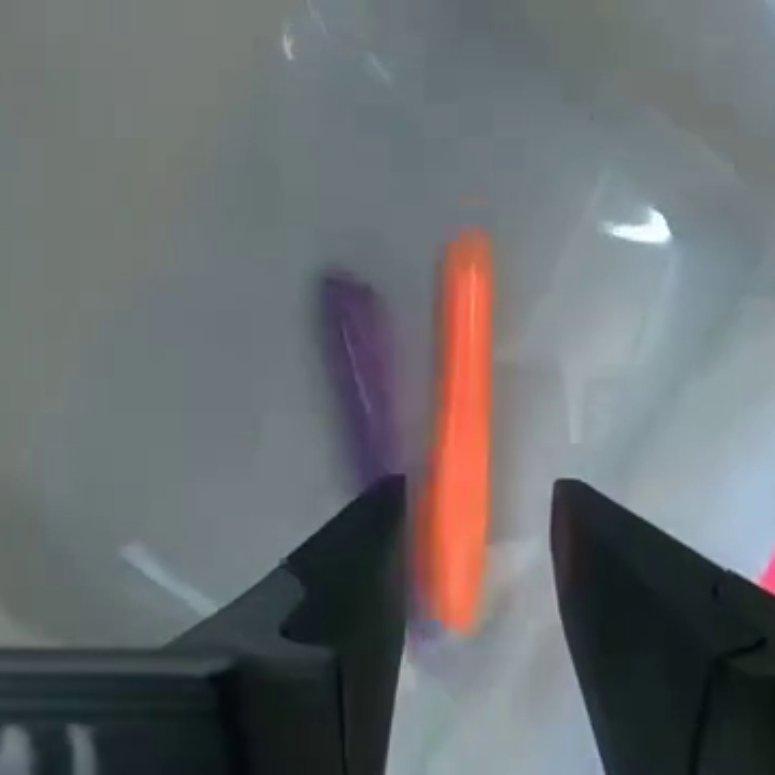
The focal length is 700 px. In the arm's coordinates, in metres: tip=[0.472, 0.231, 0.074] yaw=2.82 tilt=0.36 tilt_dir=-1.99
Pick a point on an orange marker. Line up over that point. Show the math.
Orange marker: pixel (463, 410)
Going straight down, the gripper lands at: (472, 488)
Error right in the image ~ -0.002 m
Error up in the image ~ 0.016 m
Image right, in the arm's axes = (cos(yaw), sin(yaw)) = (cos(2.82), sin(2.82)) = (-0.949, 0.316)
Image up, in the arm's axes = (-sin(yaw), cos(yaw)) = (-0.316, -0.949)
Move = error right * image right + error up * image up = -0.002 * (-0.949, 0.316) + 0.016 * (-0.316, -0.949) = (-0.003, -0.016) m
Goal = tip + move = (0.472, 0.231) + (-0.003, -0.016) = (0.469, 0.215) m
Length of the move = sqrt((-0.003)**2 + (-0.016)**2) = 0.016 m
Lined up already (within 0.02 m)? 0.016 < 0.02, so yes
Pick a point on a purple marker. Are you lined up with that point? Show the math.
Purple marker: pixel (360, 377)
Going straight down, the gripper lands at: (472, 488)
Error right in the image ~ -0.023 m
Error up in the image ~ 0.023 m
Image right, in the arm's axes = (cos(yaw), sin(yaw)) = (cos(2.82), sin(2.82)) = (-0.949, 0.316)
Image up, in the arm's axes = (-sin(yaw), cos(yaw)) = (-0.316, -0.949)
Move = error right * image right + error up * image up = -0.023 * (-0.949, 0.316) + 0.023 * (-0.316, -0.949) = (0.015, -0.029) m
Goal = tip + move = (0.472, 0.231) + (0.015, -0.029) = (0.487, 0.202) m
Length of the move = sqrt(0.015**2 + (-0.029)**2) = 0.033 m
Lined up (within 0.02 m)? 0.033 >= 0.02, so no
